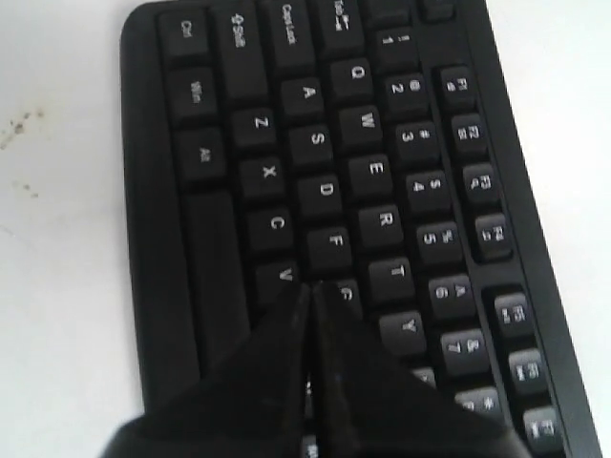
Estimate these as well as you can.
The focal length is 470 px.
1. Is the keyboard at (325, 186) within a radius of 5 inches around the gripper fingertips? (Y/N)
Y.
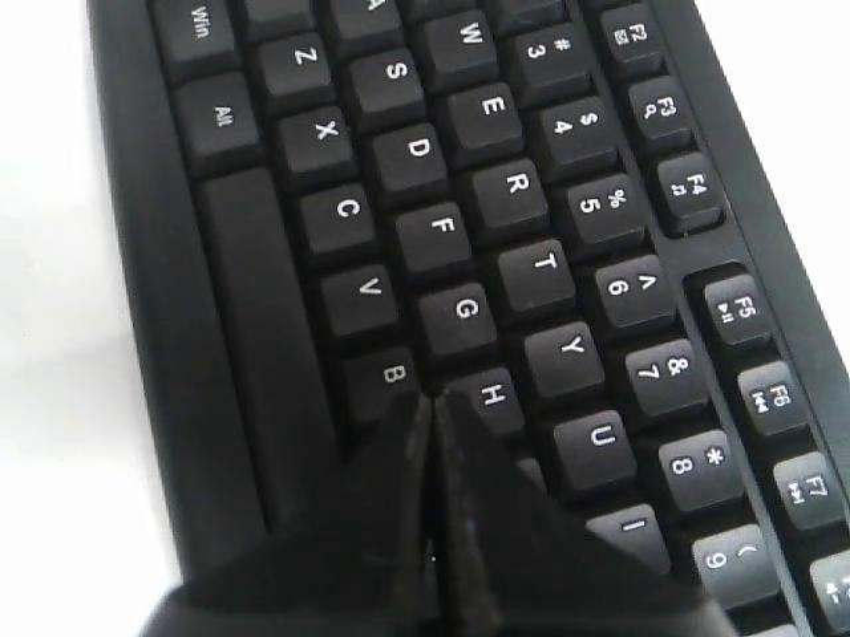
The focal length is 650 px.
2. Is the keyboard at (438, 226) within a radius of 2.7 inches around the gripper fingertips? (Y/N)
Y.
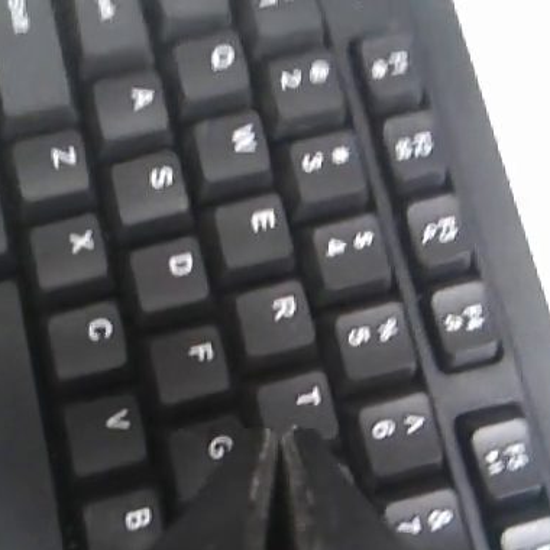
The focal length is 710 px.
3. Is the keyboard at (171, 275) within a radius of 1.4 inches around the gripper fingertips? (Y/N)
N.
